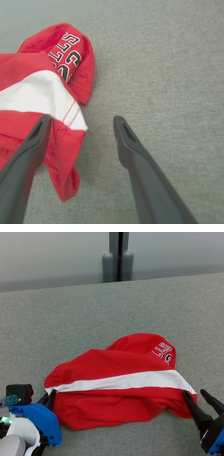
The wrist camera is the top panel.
distance from camera to the garment at 7,103 in mm? A rough figure will do. Tell me briefly.
The garment at 7,103 sits 141 mm from the camera.

Camera distance of the spot at 103,122 in mm? A rough figure will do. Tell me briefly.
The depth of the spot at 103,122 is 160 mm.

Tell me which of the spot at 15,47 and the spot at 38,138 is more distant from the lens. Answer in a sentence.
Of the spot at 15,47 and the spot at 38,138, the one farther from the camera is the spot at 15,47.

Which object lies further away from the lens, the spot at 133,109 or the spot at 163,37? Answer in a sentence.
Of the spot at 133,109 and the spot at 163,37, the more distant from the viewpoint is the spot at 163,37.

Which is at a greater distance from the camera, the spot at 34,6 or the spot at 94,142? Answer in a sentence.
Of the spot at 34,6 and the spot at 94,142, the one farther from the camera is the spot at 34,6.

what's the real distance the garment at 7,103 to the spot at 15,47
[mm] A rough figure will do. Answer in a sentence.
A straight line from the garment at 7,103 to the spot at 15,47 would be 203 mm long.

Please determine how far apart the spot at 34,6 and the spot at 103,122 are. [mm] A rough figure will do. Answer in a sentence.
As the crow flies, the spot at 34,6 to the spot at 103,122 is 660 mm.

